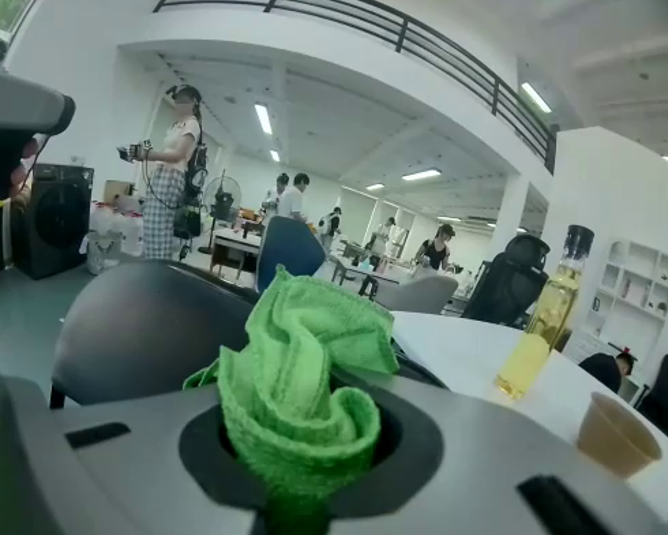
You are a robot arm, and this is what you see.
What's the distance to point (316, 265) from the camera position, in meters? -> 1.24 m
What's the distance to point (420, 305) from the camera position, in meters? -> 1.00 m
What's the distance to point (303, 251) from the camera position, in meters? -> 1.18 m
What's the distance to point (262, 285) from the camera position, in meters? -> 1.02 m
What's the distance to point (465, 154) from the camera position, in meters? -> 2.68 m
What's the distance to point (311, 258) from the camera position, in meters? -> 1.21 m
